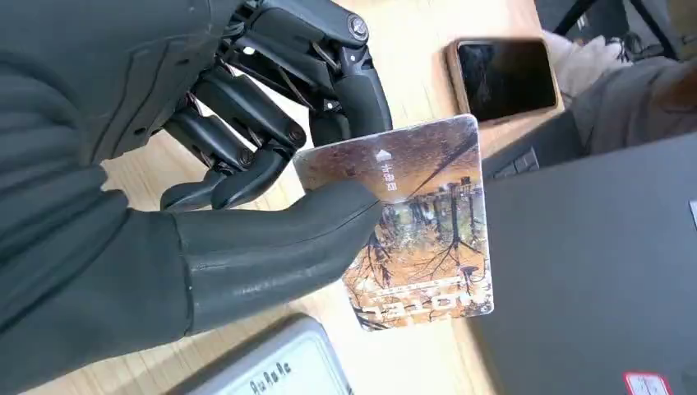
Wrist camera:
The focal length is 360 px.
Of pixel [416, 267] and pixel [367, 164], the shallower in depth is pixel [367, 164].
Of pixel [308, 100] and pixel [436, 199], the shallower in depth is pixel [436, 199].
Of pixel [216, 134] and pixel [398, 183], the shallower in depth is pixel [398, 183].
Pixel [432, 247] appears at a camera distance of 148 mm.
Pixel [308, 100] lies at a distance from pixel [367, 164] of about 48 mm.
